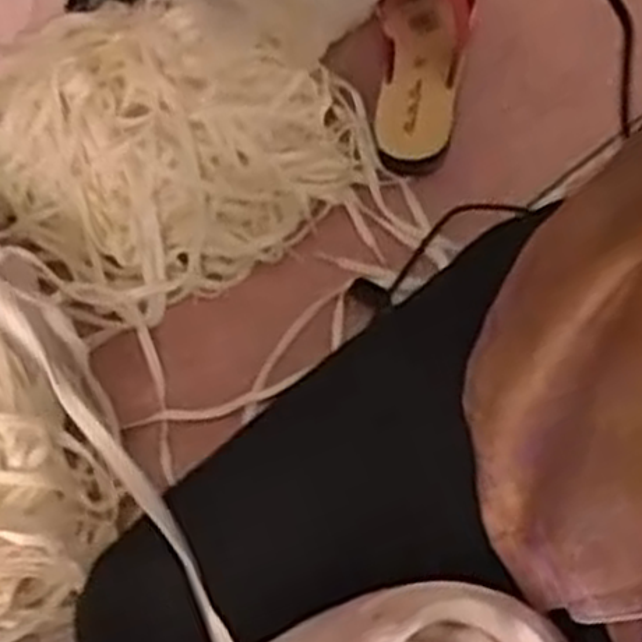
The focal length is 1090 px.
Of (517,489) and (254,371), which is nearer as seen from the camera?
(517,489)

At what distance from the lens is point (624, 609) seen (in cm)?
34.6

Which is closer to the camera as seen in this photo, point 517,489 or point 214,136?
point 517,489

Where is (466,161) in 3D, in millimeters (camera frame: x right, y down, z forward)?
(125, -133, 949)

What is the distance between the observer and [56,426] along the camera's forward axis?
2.579 feet

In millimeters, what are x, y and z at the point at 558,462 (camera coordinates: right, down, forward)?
(87, 51, 391)

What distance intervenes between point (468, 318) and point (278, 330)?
1.447ft

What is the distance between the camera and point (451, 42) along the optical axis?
101.4cm

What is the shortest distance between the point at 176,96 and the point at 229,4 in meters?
0.107

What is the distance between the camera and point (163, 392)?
37.20 inches

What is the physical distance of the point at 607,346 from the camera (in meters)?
0.387

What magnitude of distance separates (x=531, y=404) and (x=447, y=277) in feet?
0.421

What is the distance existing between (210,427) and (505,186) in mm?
324

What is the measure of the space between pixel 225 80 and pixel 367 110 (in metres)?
0.146

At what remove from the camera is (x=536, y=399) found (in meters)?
0.406

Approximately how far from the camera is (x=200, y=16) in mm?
937

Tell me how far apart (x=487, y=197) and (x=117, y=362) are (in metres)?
0.346

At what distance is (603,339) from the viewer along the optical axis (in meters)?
0.390

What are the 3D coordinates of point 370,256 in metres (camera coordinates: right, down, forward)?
(0.043, -0.053, 0.941)

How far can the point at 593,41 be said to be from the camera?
993mm
